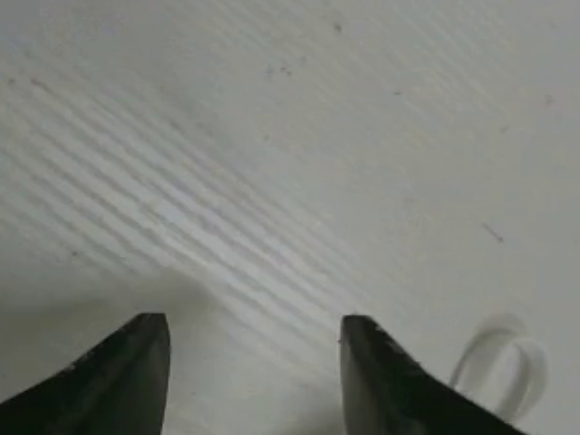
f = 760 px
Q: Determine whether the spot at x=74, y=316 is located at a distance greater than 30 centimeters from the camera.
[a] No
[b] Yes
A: a
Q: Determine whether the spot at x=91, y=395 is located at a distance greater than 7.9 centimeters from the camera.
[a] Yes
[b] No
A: a
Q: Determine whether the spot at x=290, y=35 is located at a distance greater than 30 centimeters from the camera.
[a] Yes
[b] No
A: b
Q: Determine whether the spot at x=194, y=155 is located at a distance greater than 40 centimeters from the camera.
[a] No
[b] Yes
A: a
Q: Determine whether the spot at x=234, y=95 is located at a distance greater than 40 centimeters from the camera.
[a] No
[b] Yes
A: a
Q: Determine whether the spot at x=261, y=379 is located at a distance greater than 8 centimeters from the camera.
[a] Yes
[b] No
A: a
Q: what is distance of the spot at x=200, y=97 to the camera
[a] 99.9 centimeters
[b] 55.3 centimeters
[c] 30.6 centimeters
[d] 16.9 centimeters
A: d
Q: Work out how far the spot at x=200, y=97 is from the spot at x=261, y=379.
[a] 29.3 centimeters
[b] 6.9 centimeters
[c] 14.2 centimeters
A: b
